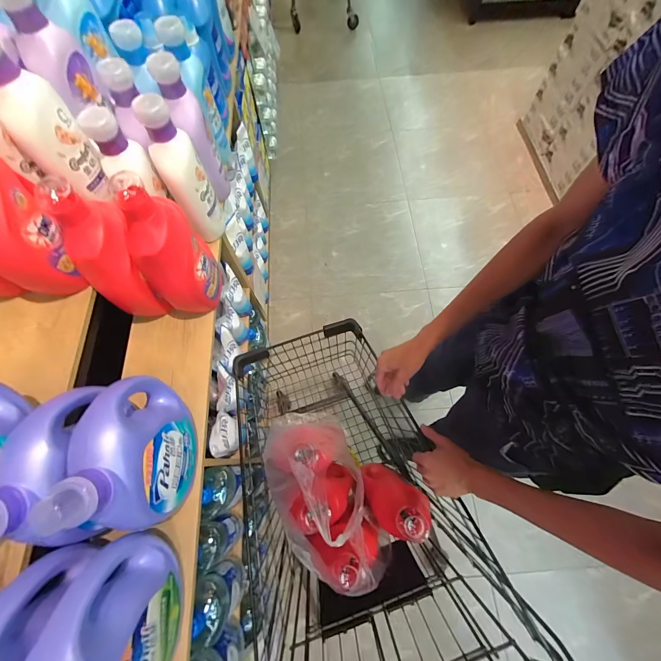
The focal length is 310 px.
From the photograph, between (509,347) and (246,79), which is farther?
(246,79)

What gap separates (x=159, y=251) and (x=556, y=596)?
1678mm

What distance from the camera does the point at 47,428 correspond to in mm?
452

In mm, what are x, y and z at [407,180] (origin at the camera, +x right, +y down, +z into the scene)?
(465, -903, 1853)

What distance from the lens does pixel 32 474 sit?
41.9cm

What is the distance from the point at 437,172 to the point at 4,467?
217.3 centimetres

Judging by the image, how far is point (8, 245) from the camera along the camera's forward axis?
50.7cm

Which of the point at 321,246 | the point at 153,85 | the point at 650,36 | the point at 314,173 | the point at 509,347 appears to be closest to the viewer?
the point at 650,36

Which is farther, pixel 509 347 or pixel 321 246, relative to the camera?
pixel 321 246

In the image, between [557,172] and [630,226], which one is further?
[557,172]

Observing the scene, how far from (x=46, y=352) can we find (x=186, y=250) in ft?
1.084

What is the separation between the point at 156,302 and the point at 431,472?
68.0cm

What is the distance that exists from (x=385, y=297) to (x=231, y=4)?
4.418 ft

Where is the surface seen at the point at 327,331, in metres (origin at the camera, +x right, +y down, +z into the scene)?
(-0.008, 0.002, 0.746)

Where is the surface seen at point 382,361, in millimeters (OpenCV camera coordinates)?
(95, 57, 559)

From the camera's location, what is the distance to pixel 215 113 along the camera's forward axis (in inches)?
33.44

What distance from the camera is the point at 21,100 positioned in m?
0.498

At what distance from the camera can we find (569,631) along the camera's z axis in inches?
42.20

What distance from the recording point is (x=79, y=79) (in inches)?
23.94

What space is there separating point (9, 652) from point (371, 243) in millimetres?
1691

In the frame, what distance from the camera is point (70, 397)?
0.497 m

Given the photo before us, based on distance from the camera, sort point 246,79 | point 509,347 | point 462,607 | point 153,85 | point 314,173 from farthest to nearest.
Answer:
point 314,173
point 246,79
point 153,85
point 462,607
point 509,347

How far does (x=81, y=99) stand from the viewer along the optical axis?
2.066 ft
